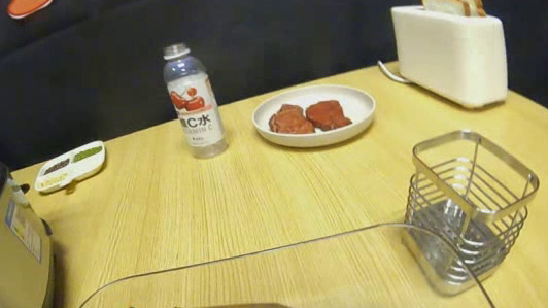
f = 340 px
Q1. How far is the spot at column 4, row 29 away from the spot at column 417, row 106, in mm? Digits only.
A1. 862

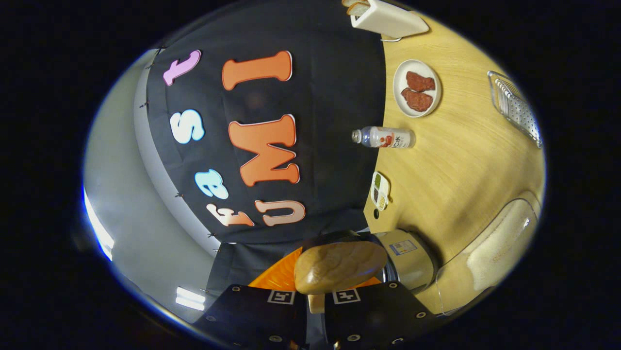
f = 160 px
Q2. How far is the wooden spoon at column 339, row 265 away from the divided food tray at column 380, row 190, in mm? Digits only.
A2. 664

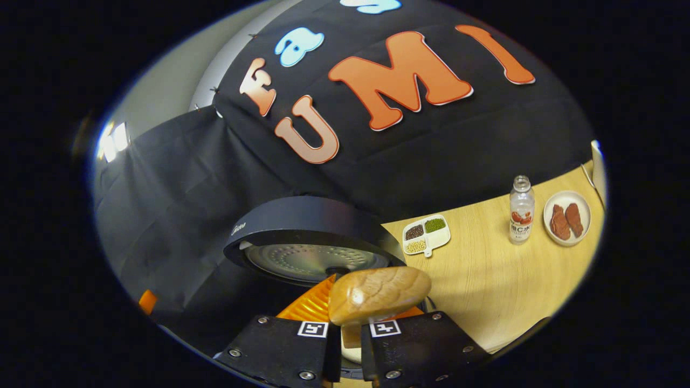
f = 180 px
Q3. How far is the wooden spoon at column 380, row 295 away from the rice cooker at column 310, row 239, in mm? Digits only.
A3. 67

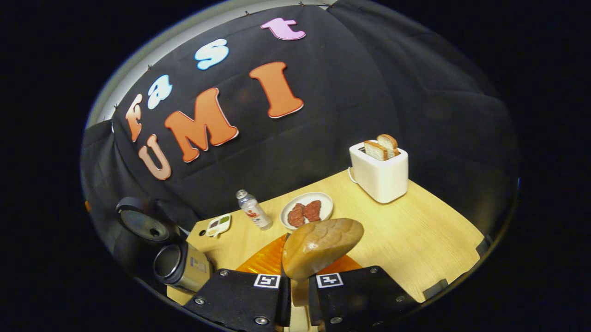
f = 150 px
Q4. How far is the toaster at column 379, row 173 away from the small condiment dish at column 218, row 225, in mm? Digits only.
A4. 743

